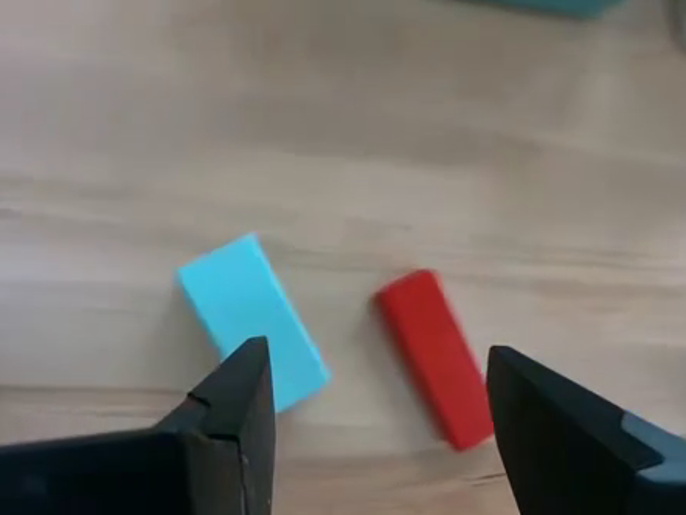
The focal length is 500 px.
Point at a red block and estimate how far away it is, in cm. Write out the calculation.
Pixel: (412, 303)
Edges: (401, 277), (476, 442)
Span in the image = √((476 − 401)² + (442 − 277)²) = 181 px
Real span ≈ 7.6 cm
Depth = focal length × real span ÷ span in the image = 500 × 7.6 ÷ 181 = 21.0 cm
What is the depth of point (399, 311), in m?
0.202
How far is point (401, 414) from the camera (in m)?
0.218
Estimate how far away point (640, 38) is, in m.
0.244
